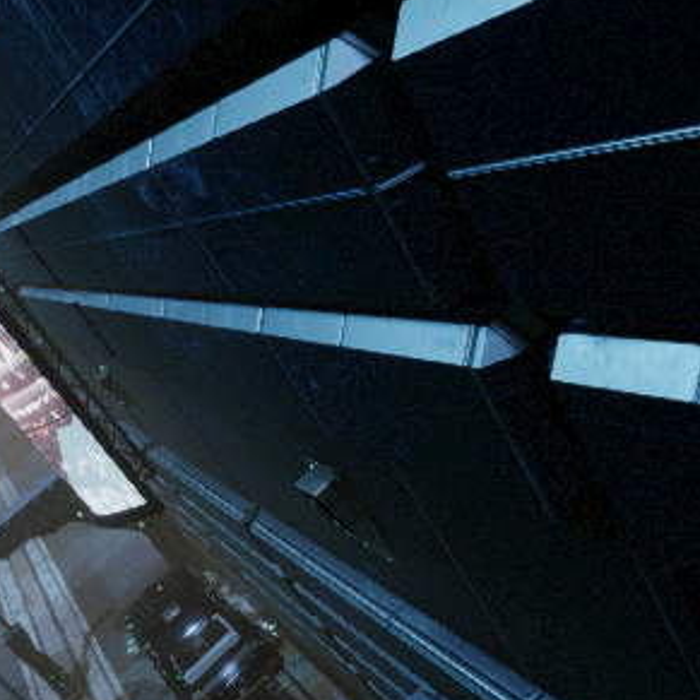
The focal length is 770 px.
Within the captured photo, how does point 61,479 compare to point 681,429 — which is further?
point 61,479

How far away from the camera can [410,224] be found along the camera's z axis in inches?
88.5

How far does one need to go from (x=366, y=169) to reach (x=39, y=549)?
27.1 metres

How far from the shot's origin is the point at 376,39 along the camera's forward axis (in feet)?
6.85

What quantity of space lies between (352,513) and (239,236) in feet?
8.88

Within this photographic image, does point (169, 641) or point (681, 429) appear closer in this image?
point (681, 429)

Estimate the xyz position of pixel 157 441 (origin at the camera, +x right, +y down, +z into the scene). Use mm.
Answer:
(-2970, 1423, 11438)

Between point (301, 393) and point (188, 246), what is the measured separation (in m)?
0.91

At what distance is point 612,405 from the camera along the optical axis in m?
2.09

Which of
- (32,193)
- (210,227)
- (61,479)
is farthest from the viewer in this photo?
(61,479)

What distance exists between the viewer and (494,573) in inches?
164

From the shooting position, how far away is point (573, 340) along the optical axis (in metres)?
2.17

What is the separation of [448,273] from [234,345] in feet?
6.92

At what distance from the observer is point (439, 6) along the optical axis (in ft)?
5.70

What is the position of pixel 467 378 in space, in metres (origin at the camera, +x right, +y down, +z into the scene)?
(0.35, 0.11, 2.54)

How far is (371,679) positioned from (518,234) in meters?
8.24

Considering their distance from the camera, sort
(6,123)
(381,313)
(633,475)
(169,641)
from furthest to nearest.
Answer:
(169,641), (6,123), (381,313), (633,475)

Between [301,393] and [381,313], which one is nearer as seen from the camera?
[381,313]

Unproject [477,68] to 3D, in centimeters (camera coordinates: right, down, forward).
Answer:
(23, -55, 169)

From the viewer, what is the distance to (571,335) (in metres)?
2.18

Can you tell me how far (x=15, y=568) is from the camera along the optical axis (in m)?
25.3

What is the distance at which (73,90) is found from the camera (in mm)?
3480

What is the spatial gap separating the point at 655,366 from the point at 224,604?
46.9ft
